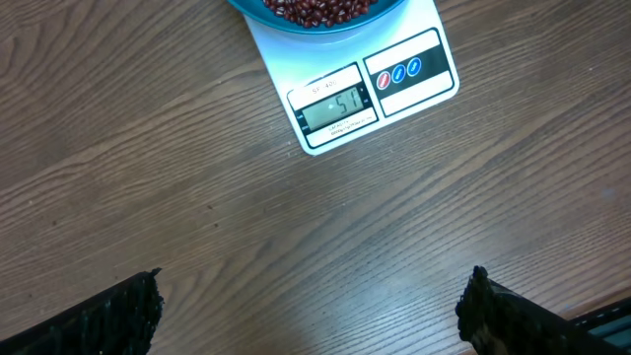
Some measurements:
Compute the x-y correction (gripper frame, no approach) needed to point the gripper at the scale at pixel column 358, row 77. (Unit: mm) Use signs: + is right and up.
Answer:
(37, 28)
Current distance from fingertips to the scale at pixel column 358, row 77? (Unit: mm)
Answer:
225
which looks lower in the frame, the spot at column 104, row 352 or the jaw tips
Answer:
the spot at column 104, row 352
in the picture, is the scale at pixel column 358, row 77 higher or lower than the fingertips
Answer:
higher
